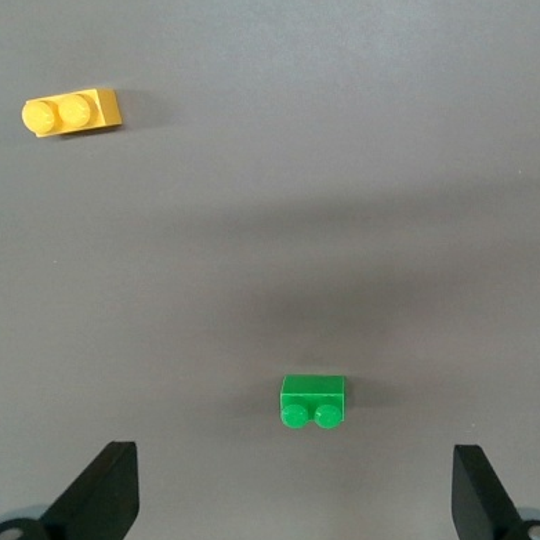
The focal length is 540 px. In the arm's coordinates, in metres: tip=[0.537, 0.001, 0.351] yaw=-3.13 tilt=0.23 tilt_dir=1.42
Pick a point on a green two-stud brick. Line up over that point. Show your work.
Green two-stud brick: at (312, 403)
Going straight down, the gripper lands at: (333, 205)
Gap right in the picture ≈ -0.023 m
Gap up in the picture ≈ -0.186 m
Picture right, in the arm's axes = (cos(yaw), sin(yaw)) = (cos(-3.13), sin(-3.13)) = (-1.000, -0.012)
Picture up, in the arm's axes = (-sin(yaw), cos(yaw)) = (0.012, -1.000)
Move = gap right × picture right + gap up × picture up = -0.023 × (-1.000, -0.012) + (-0.186) × (0.012, -1.000) = (0.021, 0.186) m
New position = tip + move = (0.537, 0.001) + (0.021, 0.186) = (0.558, 0.187) m
Length of the move = √(0.021² + 0.186²) = 0.187 m
Lined up already (within 0.02 m)? 0.187 ≥ 0.02, so no
